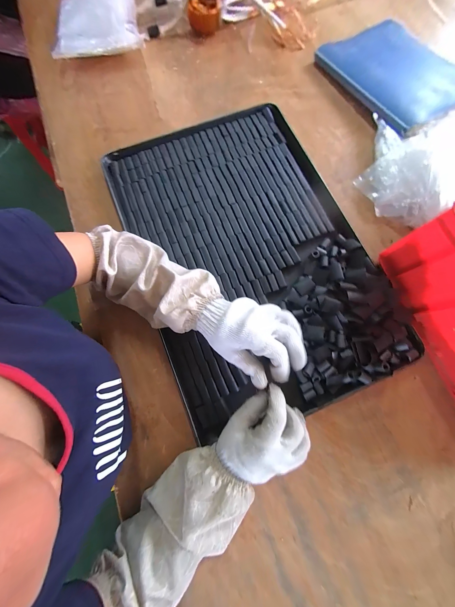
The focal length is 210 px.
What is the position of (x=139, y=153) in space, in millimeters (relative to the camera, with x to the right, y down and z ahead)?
(-186, -314, 440)

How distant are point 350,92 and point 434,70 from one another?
0.182 meters

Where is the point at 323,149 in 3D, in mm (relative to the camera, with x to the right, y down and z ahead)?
(217, -347, 473)

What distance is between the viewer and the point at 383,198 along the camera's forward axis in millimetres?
411

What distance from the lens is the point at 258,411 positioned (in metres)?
0.269

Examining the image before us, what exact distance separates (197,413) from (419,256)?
16.79 inches

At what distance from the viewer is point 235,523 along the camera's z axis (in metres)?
0.264

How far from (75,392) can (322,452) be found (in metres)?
0.359

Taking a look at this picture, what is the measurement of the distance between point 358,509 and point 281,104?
0.814 meters

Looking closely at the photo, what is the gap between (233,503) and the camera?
245 mm

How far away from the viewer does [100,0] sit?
49.7 cm

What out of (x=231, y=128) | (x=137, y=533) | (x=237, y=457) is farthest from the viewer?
(x=231, y=128)

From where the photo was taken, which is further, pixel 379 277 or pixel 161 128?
pixel 161 128

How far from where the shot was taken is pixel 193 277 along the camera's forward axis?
11.89 inches

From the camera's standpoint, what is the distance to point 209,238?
0.399m

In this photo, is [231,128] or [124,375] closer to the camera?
[124,375]

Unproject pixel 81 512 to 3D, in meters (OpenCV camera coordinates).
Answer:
(-0.145, 0.207, 0.208)

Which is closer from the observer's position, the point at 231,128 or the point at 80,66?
the point at 231,128

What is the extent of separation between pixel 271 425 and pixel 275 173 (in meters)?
0.453

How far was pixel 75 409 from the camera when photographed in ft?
0.729

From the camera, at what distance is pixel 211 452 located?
10.89 inches

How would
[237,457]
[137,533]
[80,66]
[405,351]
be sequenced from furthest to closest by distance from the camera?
[80,66]
[405,351]
[137,533]
[237,457]

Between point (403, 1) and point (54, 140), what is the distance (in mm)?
957
